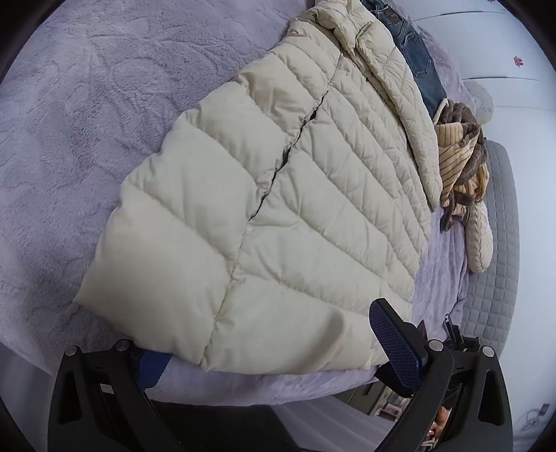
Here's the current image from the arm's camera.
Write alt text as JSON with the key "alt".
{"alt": "A puffy quilted garment spread out on a rumpled sheet, with other clothes nearby and dark gripper fingers at the bottom edge."}

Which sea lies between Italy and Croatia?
The Adriatic Sea lies between Italy and Croatia.

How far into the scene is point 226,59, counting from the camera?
4.1 inches

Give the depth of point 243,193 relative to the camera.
3.7 inches

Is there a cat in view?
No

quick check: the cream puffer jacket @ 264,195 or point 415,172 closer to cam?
the cream puffer jacket @ 264,195

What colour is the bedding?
Greyish purple

